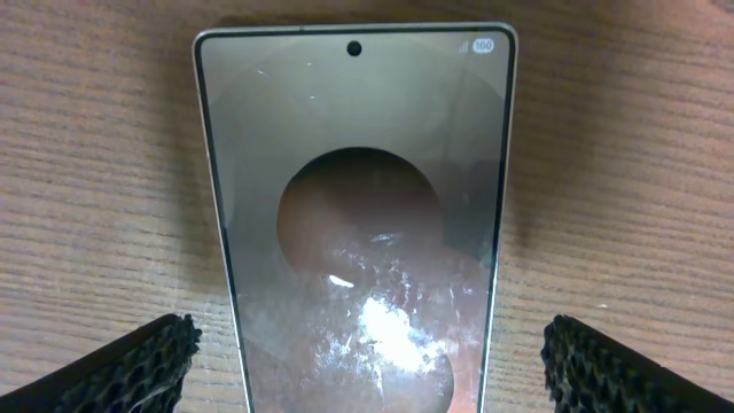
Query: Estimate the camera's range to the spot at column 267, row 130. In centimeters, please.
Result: Around 9.3 cm.
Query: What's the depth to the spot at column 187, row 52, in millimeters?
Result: Around 97 mm.
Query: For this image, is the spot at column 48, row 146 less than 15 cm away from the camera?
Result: Yes.
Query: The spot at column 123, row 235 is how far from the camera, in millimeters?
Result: Around 111 mm.
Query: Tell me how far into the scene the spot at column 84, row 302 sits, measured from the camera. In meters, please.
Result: Around 0.118 m.
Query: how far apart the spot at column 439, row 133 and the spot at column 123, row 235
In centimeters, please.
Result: Around 9.7 cm.
